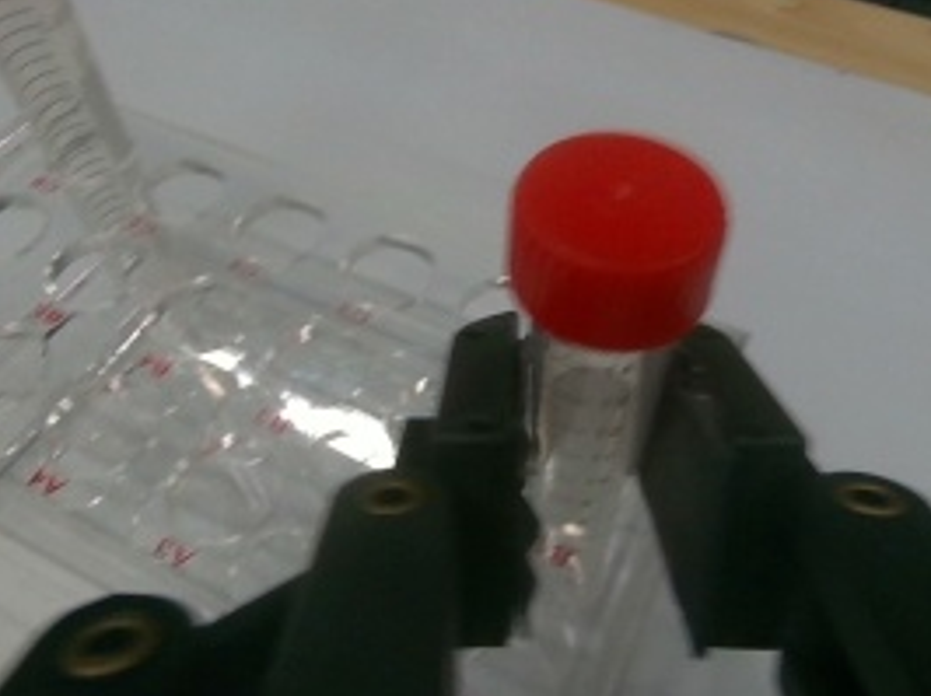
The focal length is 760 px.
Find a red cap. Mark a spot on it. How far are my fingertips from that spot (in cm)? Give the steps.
Where the fingertips would meet: pixel (570, 382), depth ≈ 11.2 cm
Red cap: pixel (617, 201), depth ≈ 6.1 cm
Forward = object depth - fingertip depth = 6.1 - 11.2 = -5.1 cm
Right of the fingertips ≈ 0.0 cm
Down from the fingertips ≈ -1.8 cm
Distance = sqrt(forward^2 + right^2 + down^2) = sqrt((-5.1)^2 + 0.0^2 + (-1.8)^2) = 5.4 cm
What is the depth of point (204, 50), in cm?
30.1
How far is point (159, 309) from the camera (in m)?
0.13
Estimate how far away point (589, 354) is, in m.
0.07
